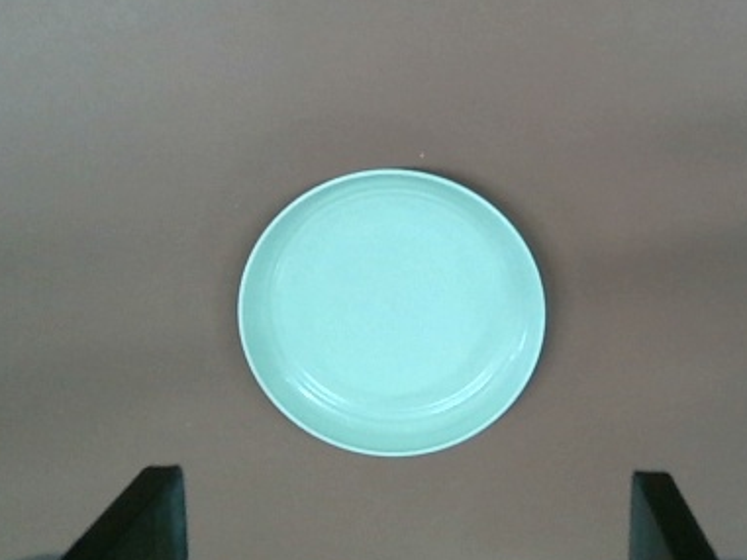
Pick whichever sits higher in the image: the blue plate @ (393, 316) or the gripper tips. The blue plate @ (393, 316).
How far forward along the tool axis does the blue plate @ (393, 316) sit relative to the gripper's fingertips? 33.9 centimeters.
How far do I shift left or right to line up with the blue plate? 3.4 centimeters to the left.
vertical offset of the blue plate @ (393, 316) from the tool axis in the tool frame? 4.9 centimeters down.
